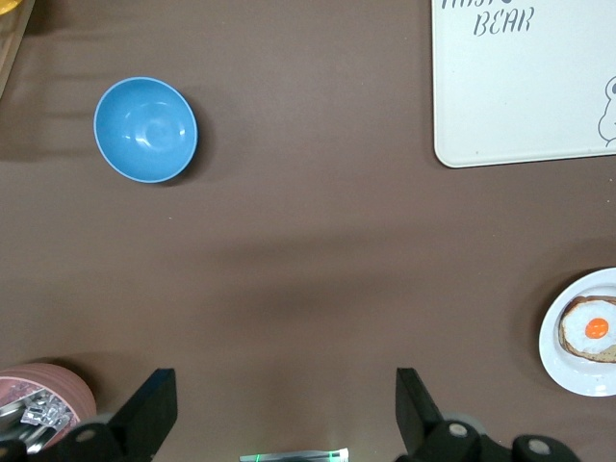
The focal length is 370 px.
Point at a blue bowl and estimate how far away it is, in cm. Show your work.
Position in the image: (144, 120)
Endpoints: (111, 163), (180, 94)
Apparent span = sqrt((180 - 111)^2 + (163 - 94)^2) = 98 px
Physical span ≈ 13.3 cm
Depth = focal length * physical span / apparent span = 370 * 13.3 / 98 = 50.2 cm
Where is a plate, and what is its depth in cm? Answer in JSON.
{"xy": [584, 377], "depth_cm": 60.6}
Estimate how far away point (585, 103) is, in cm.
53.7
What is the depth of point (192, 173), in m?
0.549
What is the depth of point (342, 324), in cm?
60.5
